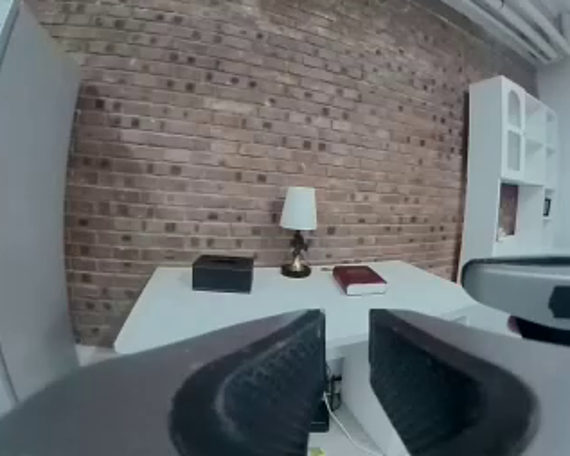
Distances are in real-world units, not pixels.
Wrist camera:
Quick check: how far is point column 563, row 135 from point column 506, row 65?

Approximately 0.88 meters.

Give me the depth of the desk at column 234, row 309.

Close to 0.86 meters.

